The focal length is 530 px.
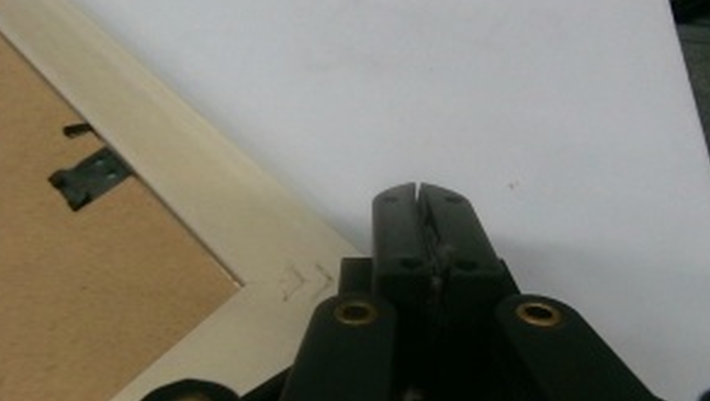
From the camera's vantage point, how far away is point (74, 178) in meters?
0.154

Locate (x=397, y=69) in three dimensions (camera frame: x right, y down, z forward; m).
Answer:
(0.015, -0.045, 0.182)

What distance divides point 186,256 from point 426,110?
0.087 m

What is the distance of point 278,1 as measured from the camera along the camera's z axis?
0.677 ft

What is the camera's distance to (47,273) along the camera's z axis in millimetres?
138

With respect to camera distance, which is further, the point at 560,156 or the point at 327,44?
the point at 327,44

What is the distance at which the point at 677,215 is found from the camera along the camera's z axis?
5.73 inches

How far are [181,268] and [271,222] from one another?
0.026m

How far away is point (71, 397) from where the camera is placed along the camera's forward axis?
11.9 cm

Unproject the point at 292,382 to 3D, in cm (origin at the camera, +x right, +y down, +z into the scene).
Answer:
(-0.7, 2.0, 5.9)

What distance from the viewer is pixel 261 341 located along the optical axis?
0.322ft

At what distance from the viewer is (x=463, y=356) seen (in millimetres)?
77

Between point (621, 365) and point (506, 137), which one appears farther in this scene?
point (506, 137)

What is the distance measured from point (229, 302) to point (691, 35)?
1361 millimetres

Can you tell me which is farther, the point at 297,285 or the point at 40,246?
the point at 40,246

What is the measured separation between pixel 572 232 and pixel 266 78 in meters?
0.110

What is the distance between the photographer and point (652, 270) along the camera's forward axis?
137mm
